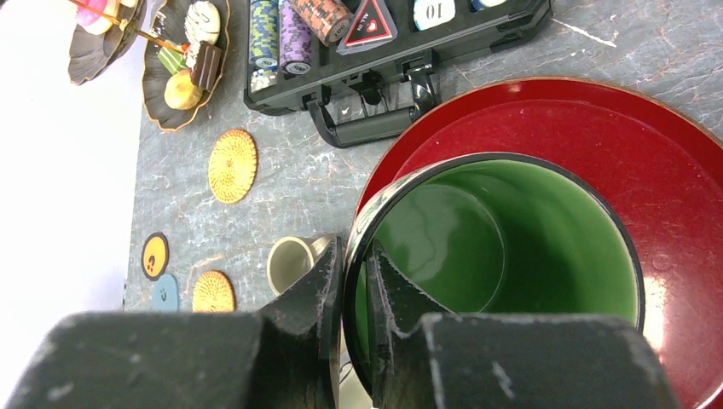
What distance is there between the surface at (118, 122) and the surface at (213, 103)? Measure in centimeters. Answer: Roughly 32.0 centimeters.
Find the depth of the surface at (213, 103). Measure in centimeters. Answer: Estimated at 57.0 centimeters.
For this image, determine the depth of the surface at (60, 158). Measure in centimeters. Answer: It's about 67.0 centimeters away.
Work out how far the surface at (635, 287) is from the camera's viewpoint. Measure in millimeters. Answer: Looks like 137 millimeters.
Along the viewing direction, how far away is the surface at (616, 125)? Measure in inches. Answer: Roughly 10.6 inches.
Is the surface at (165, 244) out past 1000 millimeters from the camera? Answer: No
